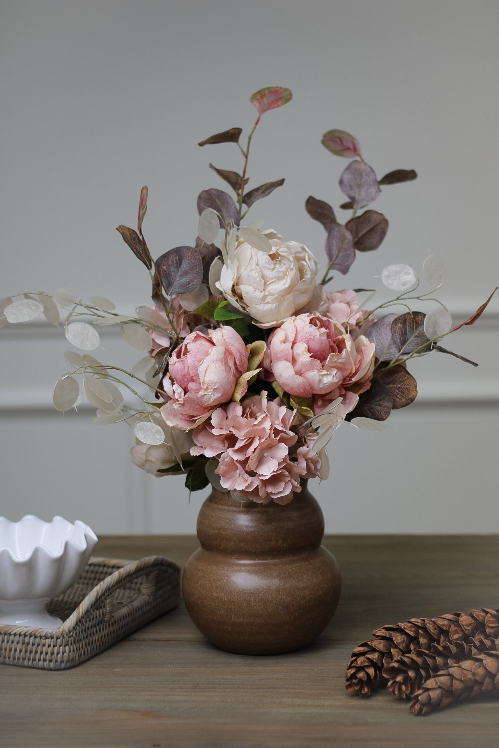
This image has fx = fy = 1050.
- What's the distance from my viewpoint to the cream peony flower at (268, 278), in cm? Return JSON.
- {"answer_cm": 112.3}
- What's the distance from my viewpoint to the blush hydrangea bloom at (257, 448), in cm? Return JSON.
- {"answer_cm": 109.2}
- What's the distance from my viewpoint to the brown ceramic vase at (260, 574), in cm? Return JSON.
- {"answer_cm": 115.7}
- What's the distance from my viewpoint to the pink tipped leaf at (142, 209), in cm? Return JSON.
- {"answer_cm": 113.7}
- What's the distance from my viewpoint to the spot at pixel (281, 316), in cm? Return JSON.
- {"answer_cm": 114.1}
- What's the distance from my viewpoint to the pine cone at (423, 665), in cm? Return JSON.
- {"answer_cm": 105.7}
